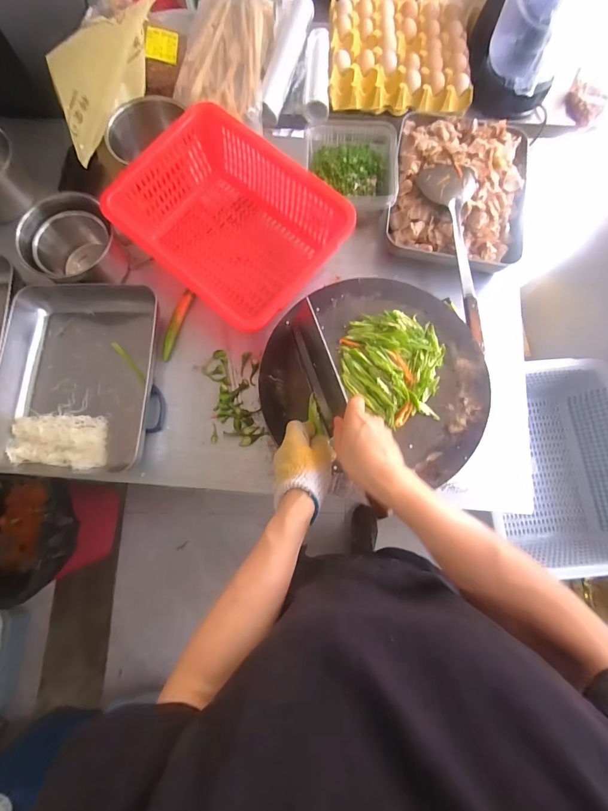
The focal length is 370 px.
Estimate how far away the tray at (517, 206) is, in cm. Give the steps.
Opposite edges: (448, 117), (448, 267)
Real size ≈ 26.7 cm
Size in the image = 267 - 117 = 150 px
Distance = focal length · real size / size in the image = 370 · 26.7 / 150 = 65.9 cm
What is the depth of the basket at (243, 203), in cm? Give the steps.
Opposite edges: (150, 144), (311, 280)
Real size ≈ 34.7 cm
Size in the image = √((311 - 150)² + (280 - 144)²) = 211 px
Distance = focal length · real size / size in the image = 370 · 34.7 / 211 = 60.8 cm
